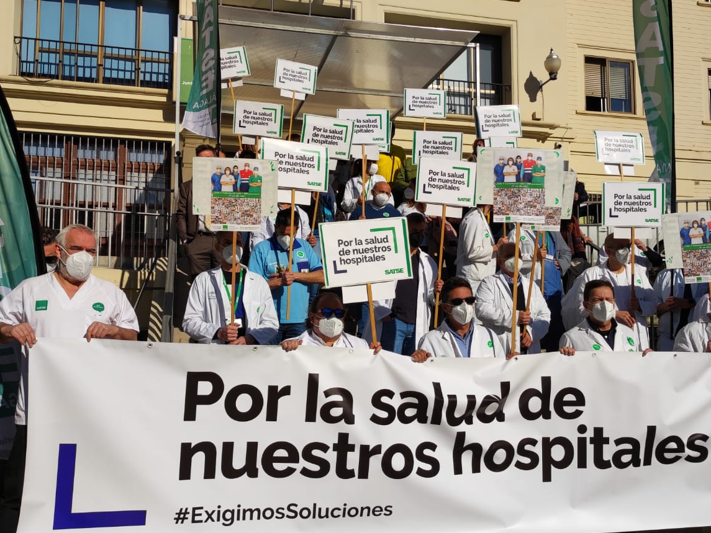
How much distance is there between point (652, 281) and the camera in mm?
10464

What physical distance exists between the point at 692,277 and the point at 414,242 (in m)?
2.88

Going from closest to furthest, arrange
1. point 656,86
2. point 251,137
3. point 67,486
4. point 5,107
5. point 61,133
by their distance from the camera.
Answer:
point 67,486
point 5,107
point 656,86
point 251,137
point 61,133

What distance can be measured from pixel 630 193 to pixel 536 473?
294 centimetres

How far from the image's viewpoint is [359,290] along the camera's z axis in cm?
574

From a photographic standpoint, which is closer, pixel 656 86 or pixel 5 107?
pixel 5 107

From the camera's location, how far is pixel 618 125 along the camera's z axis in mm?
18435

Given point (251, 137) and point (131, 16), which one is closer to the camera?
point (251, 137)

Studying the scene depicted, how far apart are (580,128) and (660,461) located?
45.0 feet

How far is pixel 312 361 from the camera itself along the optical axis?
5.23m

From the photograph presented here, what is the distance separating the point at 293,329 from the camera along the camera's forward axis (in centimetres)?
729

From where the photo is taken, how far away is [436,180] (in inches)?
294

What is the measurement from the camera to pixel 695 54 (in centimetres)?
1903

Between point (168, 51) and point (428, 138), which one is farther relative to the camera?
point (168, 51)

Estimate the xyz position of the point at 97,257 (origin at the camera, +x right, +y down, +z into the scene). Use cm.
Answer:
(-301, -10, 983)

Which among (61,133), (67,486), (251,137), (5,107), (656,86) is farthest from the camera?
(61,133)

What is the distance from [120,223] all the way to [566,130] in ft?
34.2

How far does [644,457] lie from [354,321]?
3.30 m

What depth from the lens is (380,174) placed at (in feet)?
36.3

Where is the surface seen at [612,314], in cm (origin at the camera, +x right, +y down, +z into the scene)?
(192, 36, 614)

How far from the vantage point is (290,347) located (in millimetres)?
5192

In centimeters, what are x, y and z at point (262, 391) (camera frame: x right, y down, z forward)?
(-57, 77, 514)

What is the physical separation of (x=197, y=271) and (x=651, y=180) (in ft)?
15.8
